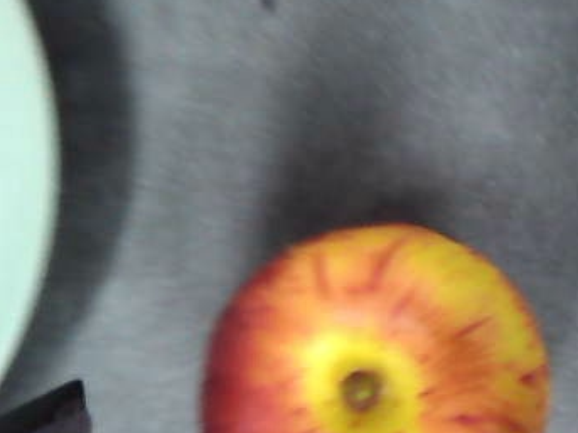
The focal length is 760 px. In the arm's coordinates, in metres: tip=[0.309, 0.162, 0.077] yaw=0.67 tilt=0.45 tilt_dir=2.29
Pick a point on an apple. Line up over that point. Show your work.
Apple: pixel (374, 398)
Spot straight below the gripper: (360, 400)
Offset right in the picture ≈ 0.003 m
Offset up in the picture ≈ 0.000 m
Picture right, in the arm's axes = (cos(yaw), sin(yaw)) = (cos(0.67), sin(0.67)) = (0.784, 0.621)
Picture up, in the arm's axes = (-sin(yaw), cos(yaw)) = (-0.621, 0.784)
Move = offset right · picture right + offset up · picture up = 0.003 · (0.784, 0.621) + 0.000 · (-0.621, 0.784) = (0.002, 0.002) m
New position = tip + move = (0.309, 0.162) + (0.002, 0.002) = (0.311, 0.164) m
Length of the move = √(0.002² + 0.002²) = 0.003 m
Lined up before the move (within 0.02 m)? 0.003 < 0.02, so yes
